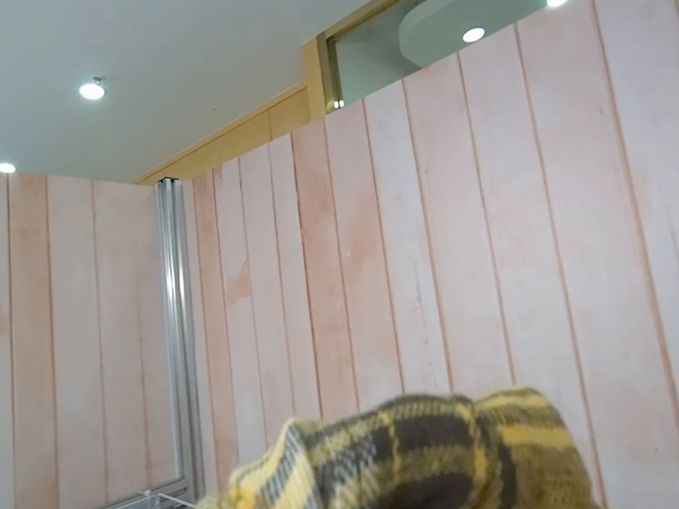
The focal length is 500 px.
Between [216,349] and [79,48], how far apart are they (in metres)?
2.009

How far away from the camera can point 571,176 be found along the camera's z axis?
1.696 feet

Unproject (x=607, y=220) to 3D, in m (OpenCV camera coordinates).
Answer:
(0.260, -0.032, 0.497)

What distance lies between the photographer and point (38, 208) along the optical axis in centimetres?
75.5

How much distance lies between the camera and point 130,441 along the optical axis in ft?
2.616

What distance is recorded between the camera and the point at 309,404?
0.729 metres

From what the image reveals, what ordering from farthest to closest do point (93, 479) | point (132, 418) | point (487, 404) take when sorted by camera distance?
point (132, 418)
point (93, 479)
point (487, 404)

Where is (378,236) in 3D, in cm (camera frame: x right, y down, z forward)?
(4.8, -2.4, 66.3)

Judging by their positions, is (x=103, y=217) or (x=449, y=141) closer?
(x=449, y=141)

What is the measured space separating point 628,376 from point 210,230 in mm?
658

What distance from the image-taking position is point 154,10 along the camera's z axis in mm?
2104

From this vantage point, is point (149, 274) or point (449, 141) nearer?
point (449, 141)

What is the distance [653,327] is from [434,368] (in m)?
0.233

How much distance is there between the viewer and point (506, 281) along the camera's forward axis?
1.835 feet

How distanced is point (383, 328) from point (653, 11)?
427mm

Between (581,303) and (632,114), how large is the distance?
7.01 inches

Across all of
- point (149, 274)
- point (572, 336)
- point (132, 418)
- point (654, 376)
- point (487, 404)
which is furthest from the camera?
point (149, 274)

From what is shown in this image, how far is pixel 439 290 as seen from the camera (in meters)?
0.607

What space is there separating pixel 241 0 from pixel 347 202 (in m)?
1.805

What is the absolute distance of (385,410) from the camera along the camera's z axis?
0.081 meters

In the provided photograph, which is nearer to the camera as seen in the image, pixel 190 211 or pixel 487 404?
pixel 487 404

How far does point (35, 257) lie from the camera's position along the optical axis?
74.1 centimetres

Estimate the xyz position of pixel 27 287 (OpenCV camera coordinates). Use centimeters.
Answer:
(-47.4, 4.7, 72.6)
